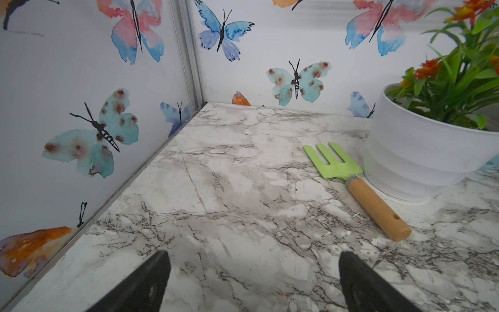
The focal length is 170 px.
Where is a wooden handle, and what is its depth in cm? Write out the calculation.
Position in the image: (392, 224)
Edge pixels: (370, 215), (384, 201)
Size in the image = sqrt((384 - 370)^2 + (215 - 201)^2) = 20 px
Real size: about 2.3 cm
Distance = focal length * real size / size in the image = 170 * 2.3 / 20 = 19.5 cm
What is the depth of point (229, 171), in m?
0.289
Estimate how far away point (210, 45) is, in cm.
44.1
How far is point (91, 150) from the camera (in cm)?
28.1
